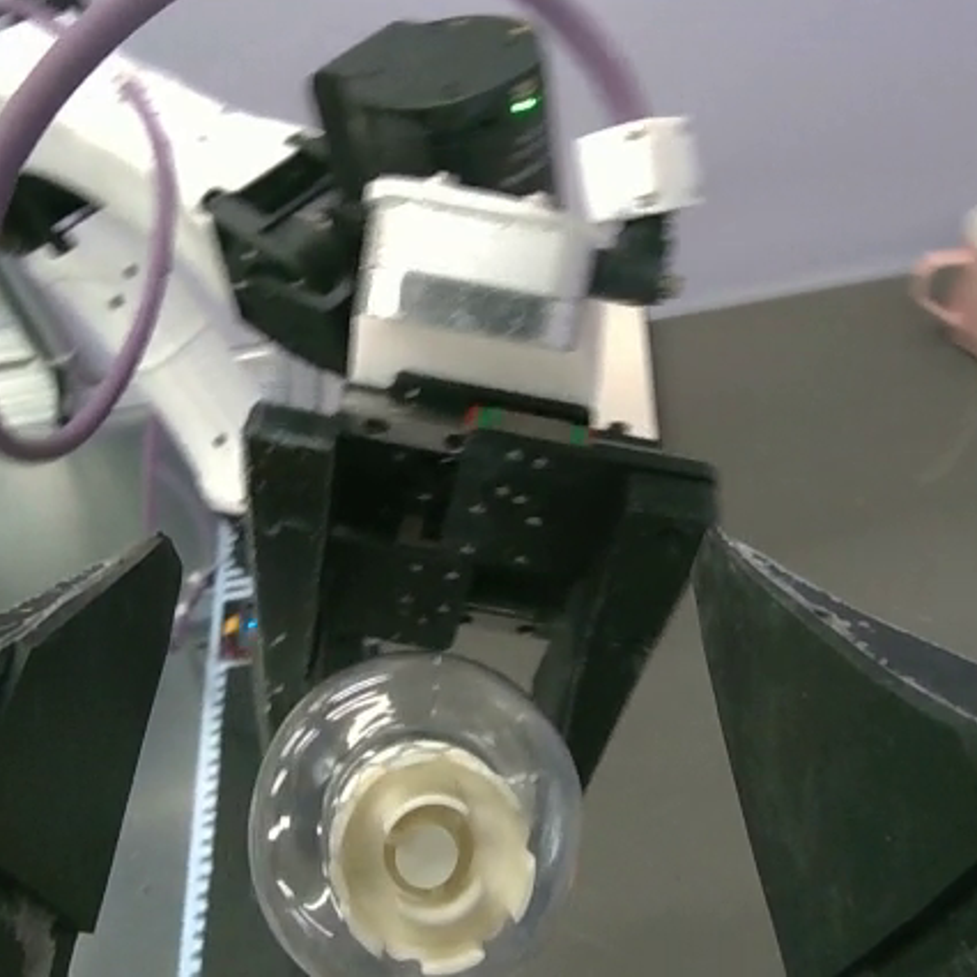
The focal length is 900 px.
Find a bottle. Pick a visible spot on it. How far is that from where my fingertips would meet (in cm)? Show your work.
Where the fingertips would meet: at (437, 555), depth ≈ 14.9 cm
Bottle: at (417, 810), depth ≈ 14.2 cm
Forward = object depth - fingertip depth = 14.2 - 14.9 = -0.7 cm
Right of the fingertips ≈ -0.3 cm
Down from the fingertips ≈ 4.0 cm
Distance = √(forward² + right² + down²) = √((-0.7)² + (-0.3)² + 4.0²) = 4.1 cm
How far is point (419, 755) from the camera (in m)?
0.152
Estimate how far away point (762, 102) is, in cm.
76.5
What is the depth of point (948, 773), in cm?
7.6
